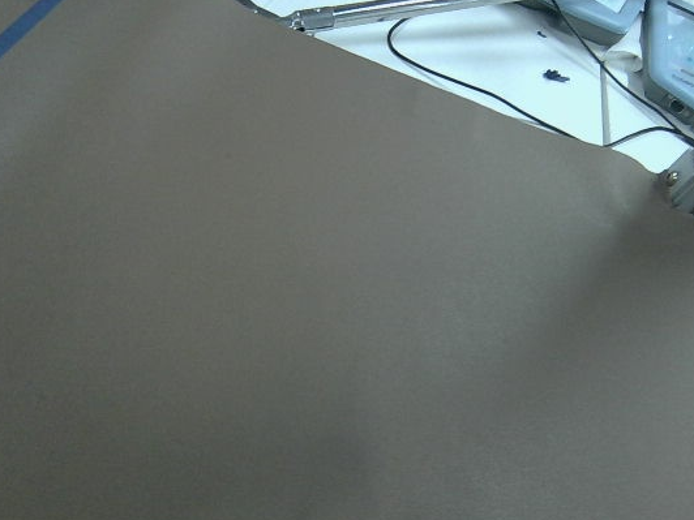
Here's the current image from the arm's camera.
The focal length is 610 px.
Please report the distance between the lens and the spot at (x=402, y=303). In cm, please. It's roughly 27 cm from the lens.
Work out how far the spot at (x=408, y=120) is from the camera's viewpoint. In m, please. Around 0.35 m.
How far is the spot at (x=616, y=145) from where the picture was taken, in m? The depth is 0.58 m.
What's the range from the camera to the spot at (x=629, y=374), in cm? I'd say 28 cm.
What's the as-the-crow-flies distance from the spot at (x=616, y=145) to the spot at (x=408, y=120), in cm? Looks like 33 cm.
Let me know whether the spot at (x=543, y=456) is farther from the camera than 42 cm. No.
